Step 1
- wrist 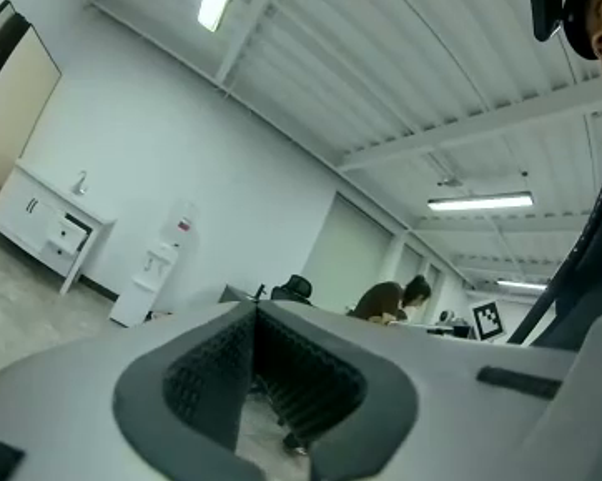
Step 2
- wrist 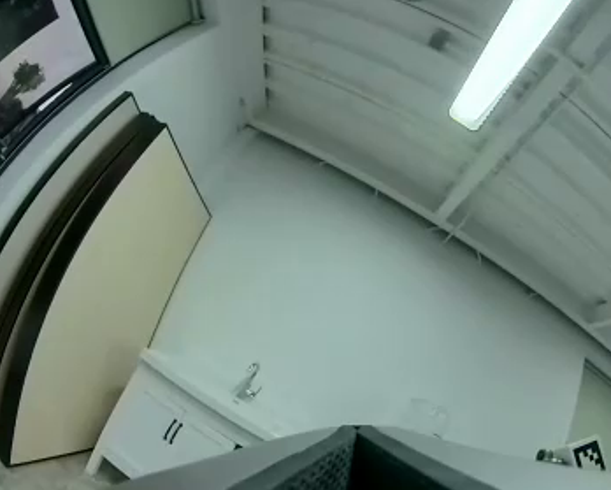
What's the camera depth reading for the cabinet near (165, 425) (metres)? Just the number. 1.14
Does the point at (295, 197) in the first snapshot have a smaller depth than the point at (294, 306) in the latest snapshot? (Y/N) N
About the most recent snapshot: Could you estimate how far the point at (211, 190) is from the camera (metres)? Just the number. 2.39
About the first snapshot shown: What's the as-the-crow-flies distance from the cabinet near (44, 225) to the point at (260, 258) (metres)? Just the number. 2.40
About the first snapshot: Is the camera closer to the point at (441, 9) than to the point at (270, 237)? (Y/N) Y
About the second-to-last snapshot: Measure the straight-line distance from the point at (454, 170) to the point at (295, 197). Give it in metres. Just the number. 2.05
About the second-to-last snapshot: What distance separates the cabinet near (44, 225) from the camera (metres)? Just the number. 1.56
